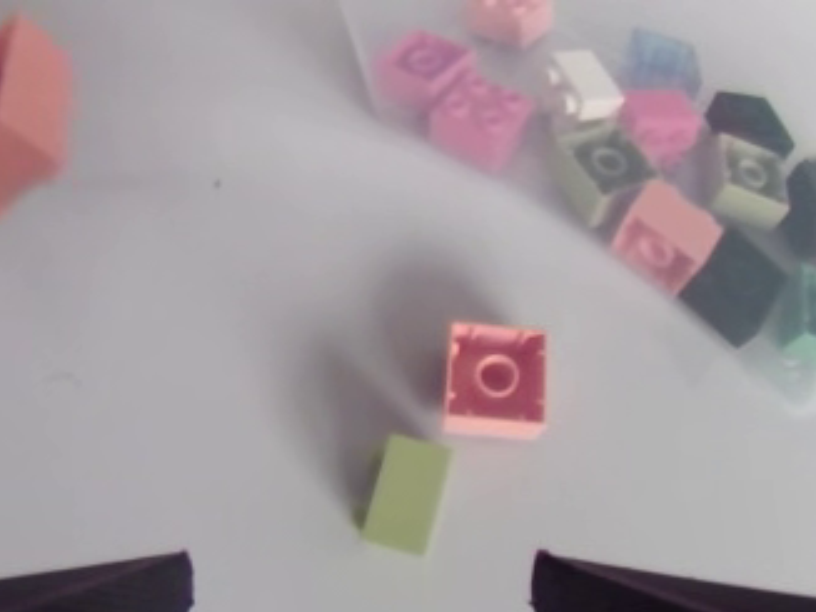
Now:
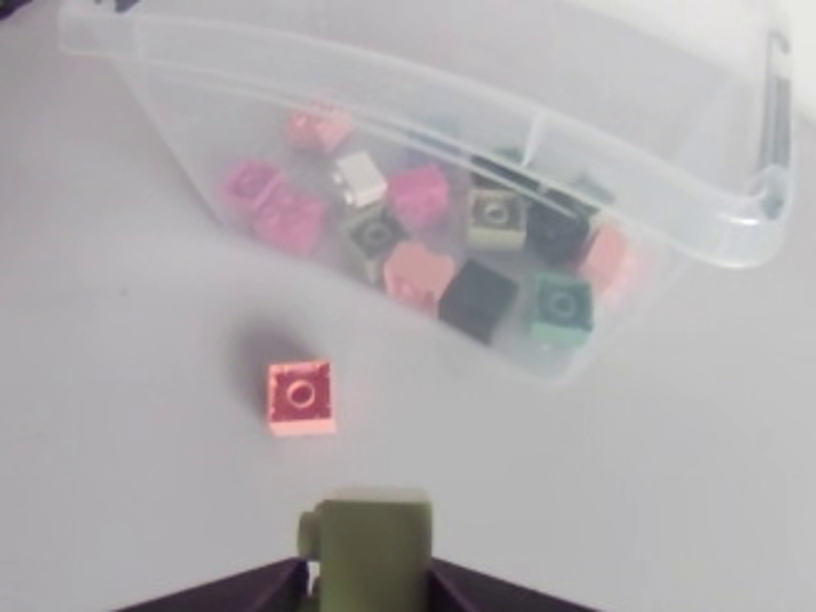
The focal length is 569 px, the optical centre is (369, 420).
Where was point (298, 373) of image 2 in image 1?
[492, 342]
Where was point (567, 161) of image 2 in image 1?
moved
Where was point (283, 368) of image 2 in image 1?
[471, 330]
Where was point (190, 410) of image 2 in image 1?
[307, 373]
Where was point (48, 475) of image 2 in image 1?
[77, 441]
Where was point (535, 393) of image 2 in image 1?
[778, 423]
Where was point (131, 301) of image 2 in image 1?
[227, 200]
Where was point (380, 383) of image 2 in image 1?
[595, 376]
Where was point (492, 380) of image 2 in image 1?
[733, 397]
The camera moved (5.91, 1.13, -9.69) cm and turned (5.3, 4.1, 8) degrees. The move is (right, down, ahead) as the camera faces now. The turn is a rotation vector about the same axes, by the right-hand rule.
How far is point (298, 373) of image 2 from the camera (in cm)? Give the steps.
Match in image 1: (492, 342)
Lens distortion: small
Without the rotation = (492, 342) rotated by (-5.3, -4.1, -8) degrees = (441, 382)
Shift in x = 441 - 298 = 143 px
Pixels from centre = 441 - 369 = 72 px
Depth = (focal length * move right - pixels from centre * move ahead) / shift = (569 * 5.91 - 72 * (-9.69)) / 143 = (3362.79 - (-697.68)) / 143 = 4060.47 / 143 = 28.4 cm
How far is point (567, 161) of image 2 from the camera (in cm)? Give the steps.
Match in image 1: it moved, so can't triangulate
Estimated depth: about 12.5 cm
